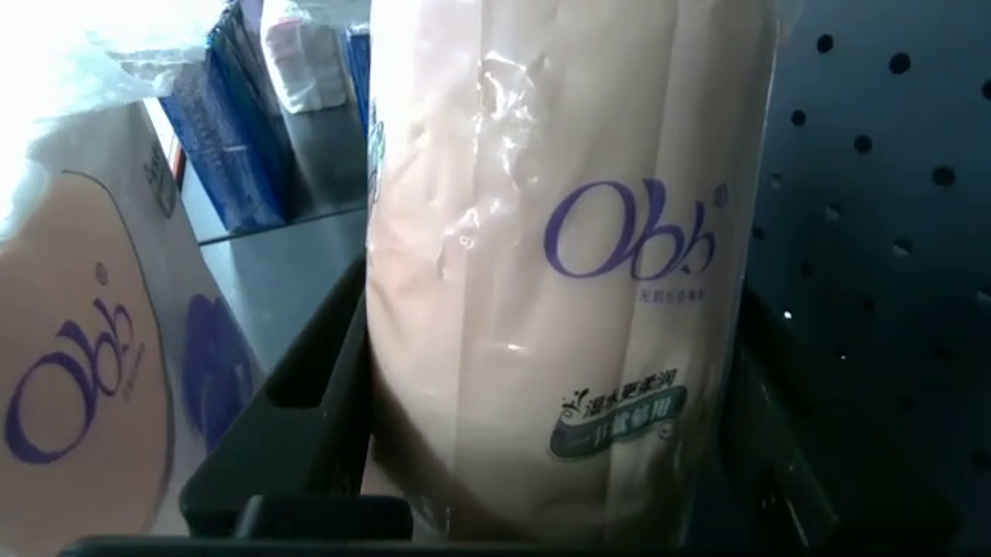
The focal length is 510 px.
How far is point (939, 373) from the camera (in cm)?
16.3
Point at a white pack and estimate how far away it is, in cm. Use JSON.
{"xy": [569, 109], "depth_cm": 6.8}
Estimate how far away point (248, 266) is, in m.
0.405
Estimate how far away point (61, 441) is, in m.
0.099
